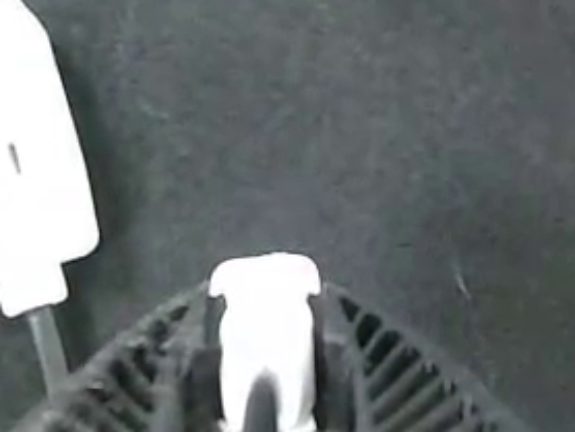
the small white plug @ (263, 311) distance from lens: 5.0 in
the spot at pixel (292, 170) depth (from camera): 7.2 in
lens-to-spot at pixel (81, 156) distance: 6.9 in
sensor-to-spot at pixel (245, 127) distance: 7.3 in
